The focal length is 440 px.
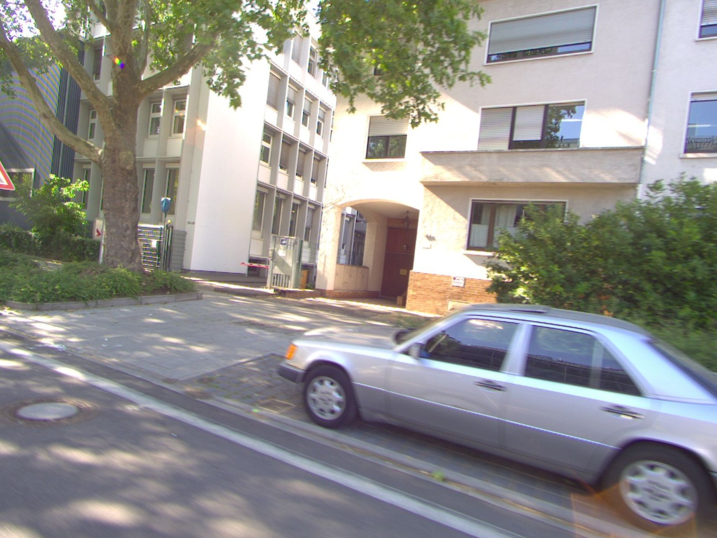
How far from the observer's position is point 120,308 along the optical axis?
32.0ft

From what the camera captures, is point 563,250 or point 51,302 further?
point 563,250

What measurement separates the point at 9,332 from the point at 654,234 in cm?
1251

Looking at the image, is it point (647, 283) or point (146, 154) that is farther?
point (146, 154)

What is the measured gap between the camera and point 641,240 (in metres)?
10.0

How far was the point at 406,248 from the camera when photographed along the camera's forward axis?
74.8 feet

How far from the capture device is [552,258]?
419 inches

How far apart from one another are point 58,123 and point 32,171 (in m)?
18.5

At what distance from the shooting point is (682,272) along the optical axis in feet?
29.6

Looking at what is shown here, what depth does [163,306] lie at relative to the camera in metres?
10.6

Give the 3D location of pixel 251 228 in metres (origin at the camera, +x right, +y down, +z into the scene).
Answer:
(-6.28, -2.27, 25.72)

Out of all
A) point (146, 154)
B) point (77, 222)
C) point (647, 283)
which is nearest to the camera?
point (647, 283)

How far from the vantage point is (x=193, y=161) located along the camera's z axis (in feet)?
73.1

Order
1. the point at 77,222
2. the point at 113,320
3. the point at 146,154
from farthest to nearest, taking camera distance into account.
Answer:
the point at 146,154 > the point at 77,222 > the point at 113,320

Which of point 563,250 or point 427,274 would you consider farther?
point 427,274

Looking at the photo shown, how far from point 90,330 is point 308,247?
2516 cm

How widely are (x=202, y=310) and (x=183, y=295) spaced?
1235 millimetres

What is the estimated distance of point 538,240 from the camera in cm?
1127

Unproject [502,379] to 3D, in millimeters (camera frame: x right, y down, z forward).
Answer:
(1678, 1235, 5188)

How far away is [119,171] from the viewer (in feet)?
35.4

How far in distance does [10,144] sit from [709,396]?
35.0 m

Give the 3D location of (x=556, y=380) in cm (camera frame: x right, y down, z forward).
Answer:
(194, 105, 437)

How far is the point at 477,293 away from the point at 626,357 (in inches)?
458
